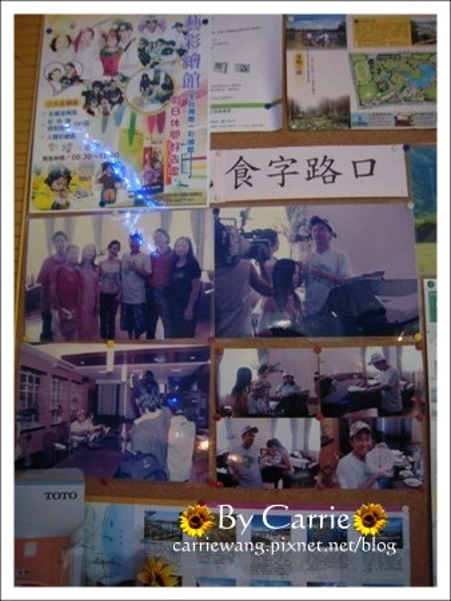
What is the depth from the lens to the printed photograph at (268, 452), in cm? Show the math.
Edge pixels: (216, 450), (320, 450)
Physical span across the line of sight ≈ 15.5 cm
Apparent span = 320 − 216 = 104 px
Focal length ≈ 490 px
Depth = focal length × physical span ÷ apparent span = 490 × 15.5 ÷ 104 = 73.0 cm
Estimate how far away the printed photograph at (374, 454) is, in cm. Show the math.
Edge pixels: (320, 455), (422, 454)
Physical span across the line of sight ≈ 15.0 cm
Apparent span = √((422 − 320)² + (455 − 454)²) = 102 px
Depth = focal length × physical span ÷ apparent span = 490 × 15.0 ÷ 102 = 72.1 cm
